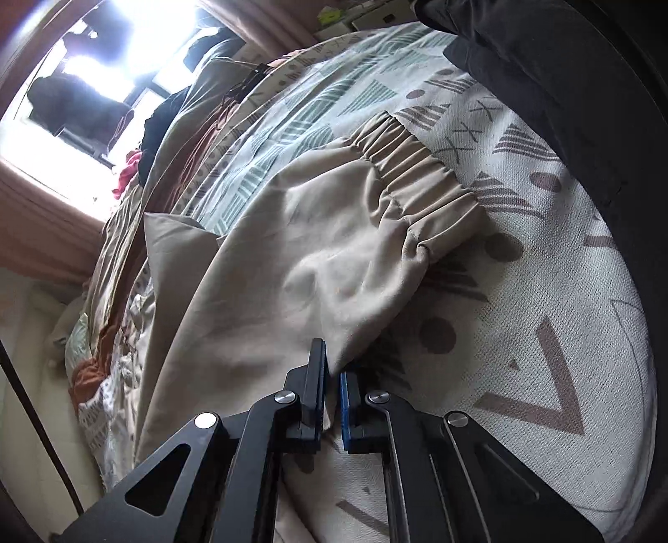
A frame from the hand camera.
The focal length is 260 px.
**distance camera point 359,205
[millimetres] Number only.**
133

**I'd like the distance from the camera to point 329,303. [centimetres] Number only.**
12.0

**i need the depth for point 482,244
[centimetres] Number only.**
10.0

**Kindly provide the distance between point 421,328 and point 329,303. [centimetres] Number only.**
4.3

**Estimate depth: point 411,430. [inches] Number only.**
2.5

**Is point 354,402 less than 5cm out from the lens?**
No.

